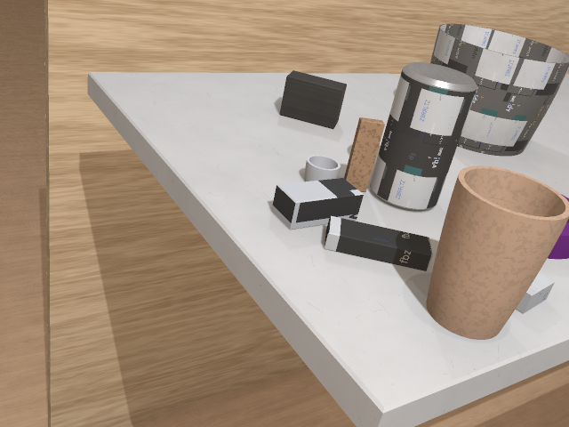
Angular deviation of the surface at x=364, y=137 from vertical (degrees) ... 0
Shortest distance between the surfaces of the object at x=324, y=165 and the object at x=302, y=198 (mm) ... 23
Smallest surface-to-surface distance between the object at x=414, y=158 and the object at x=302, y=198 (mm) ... 44
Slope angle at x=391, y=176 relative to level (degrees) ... 90
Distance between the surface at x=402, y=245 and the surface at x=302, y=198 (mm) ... 86
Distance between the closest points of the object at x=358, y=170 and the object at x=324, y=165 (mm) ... 6
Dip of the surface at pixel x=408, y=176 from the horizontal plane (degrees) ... 90
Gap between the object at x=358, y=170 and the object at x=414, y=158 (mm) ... 4
